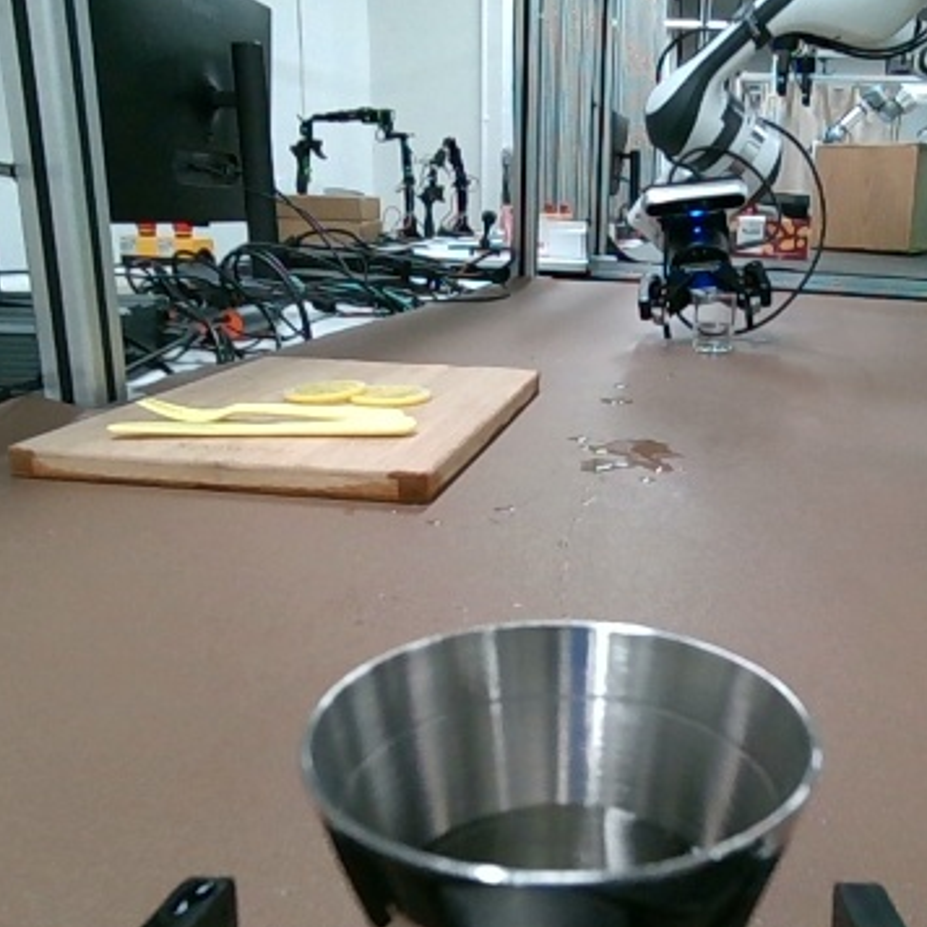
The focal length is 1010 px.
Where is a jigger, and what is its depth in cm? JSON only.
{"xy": [561, 800], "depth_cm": 11.7}
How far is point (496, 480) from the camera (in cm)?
58.1
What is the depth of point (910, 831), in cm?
27.3
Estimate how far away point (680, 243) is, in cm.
110.6
